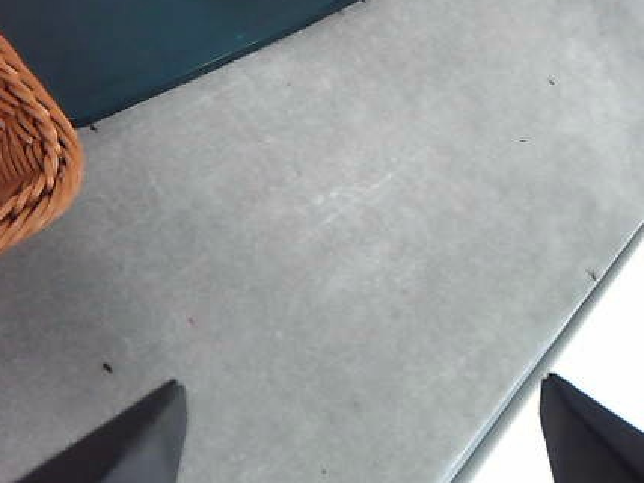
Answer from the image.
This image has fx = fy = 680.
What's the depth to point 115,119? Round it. It's roughly 14 in from the lens.
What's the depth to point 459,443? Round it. It's roughly 15 in from the lens.
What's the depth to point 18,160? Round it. It's roughly 11 in from the lens.
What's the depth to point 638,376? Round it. It's roughly 18 in from the lens.
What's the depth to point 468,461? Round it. It's roughly 15 in from the lens.
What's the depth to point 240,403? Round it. It's roughly 13 in from the lens.
